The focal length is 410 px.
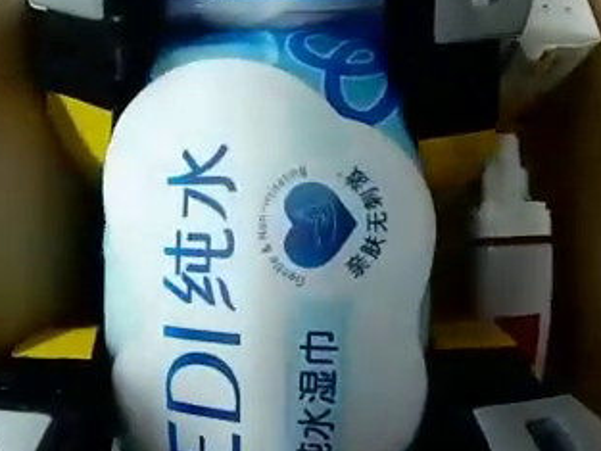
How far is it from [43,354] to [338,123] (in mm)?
86

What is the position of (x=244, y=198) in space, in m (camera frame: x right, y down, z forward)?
(-0.011, -0.005, 0.082)

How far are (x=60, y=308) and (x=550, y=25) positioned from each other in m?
0.149

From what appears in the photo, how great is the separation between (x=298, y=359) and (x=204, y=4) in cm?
9.1

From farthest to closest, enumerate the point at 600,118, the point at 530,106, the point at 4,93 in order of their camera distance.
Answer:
1. the point at 530,106
2. the point at 600,118
3. the point at 4,93

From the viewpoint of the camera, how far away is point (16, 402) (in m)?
0.062

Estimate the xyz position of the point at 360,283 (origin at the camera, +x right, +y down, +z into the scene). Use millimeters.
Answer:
(12, 12, 82)

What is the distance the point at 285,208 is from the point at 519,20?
0.061 meters

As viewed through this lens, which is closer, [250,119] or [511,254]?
[250,119]

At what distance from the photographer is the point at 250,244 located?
0.081 m

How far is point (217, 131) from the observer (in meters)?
0.083

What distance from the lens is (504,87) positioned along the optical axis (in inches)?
4.03

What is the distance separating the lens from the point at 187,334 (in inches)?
3.23

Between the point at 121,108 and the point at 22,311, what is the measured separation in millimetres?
56

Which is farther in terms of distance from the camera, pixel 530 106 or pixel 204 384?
pixel 530 106

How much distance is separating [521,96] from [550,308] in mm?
64

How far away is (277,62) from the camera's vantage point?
8.9 cm

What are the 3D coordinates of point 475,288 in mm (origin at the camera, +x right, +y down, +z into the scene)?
(51, 20, 111)

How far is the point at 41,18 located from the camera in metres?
0.070

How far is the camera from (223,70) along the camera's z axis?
3.31 inches

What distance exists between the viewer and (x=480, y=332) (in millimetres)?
96

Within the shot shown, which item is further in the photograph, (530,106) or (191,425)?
(530,106)

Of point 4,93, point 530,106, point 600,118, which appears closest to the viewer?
point 4,93
